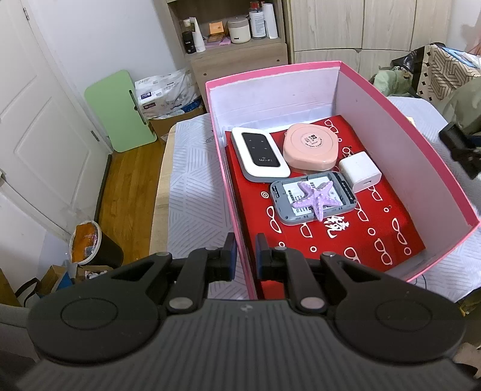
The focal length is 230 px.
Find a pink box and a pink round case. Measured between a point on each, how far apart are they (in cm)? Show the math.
Pink box: at (279, 96), depth ≈ 31.9 cm
Pink round case: at (311, 148), depth ≈ 28.2 cm
Offset across the image ≈ 9.3 cm
Depth offset = 31.9 − 28.2 = 3.7 cm
Straight-line distance = √(offset across the image² + depth offset²) = √(9.3² + 3.7²) = 10.0 cm
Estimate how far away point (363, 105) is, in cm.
26.8
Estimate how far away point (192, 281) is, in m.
0.071
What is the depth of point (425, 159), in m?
0.177
